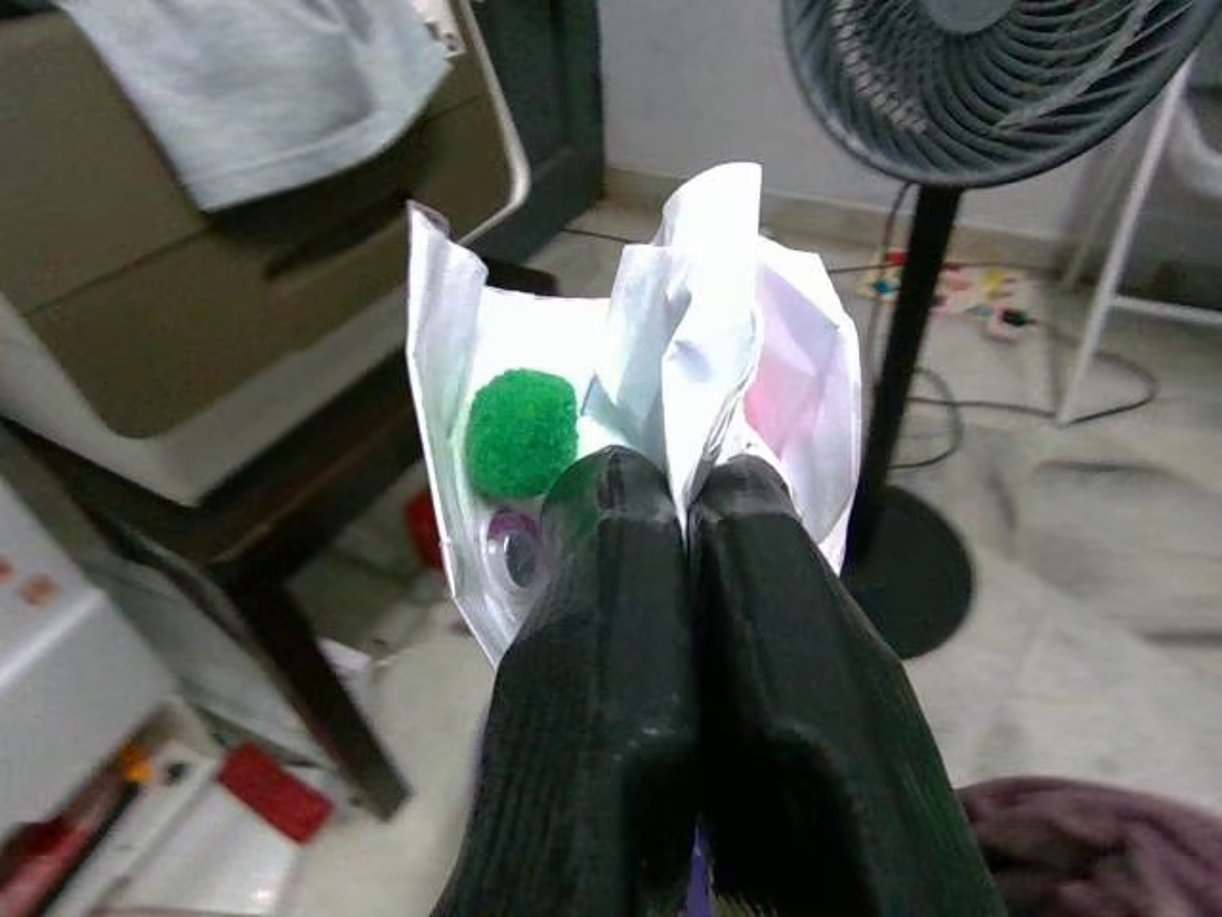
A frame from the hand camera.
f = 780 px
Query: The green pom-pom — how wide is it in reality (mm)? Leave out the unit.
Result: 17
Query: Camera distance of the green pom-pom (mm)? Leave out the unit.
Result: 117
